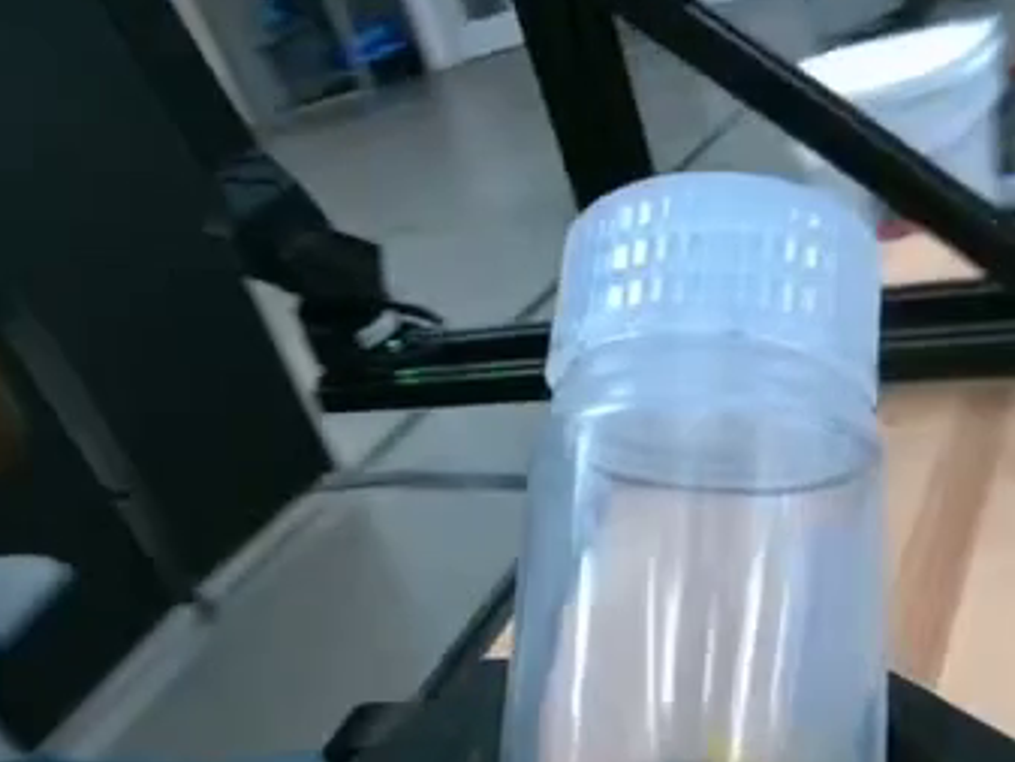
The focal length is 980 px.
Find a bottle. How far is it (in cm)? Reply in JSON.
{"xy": [694, 718], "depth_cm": 7.9}
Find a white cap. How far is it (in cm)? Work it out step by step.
Position in the image: (721, 254)
Opposite edges: (561, 277), (877, 286)
Size in the image = sqrt((877 - 561)^2 + (286 - 277)^2) = 316 px
Real size ≈ 3.1 cm
Depth = focal length * real size / size in the image = 980 * 3.1 / 316 = 9.6 cm
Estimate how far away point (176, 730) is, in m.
1.988
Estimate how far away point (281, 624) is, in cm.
219.5
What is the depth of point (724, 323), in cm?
8.7
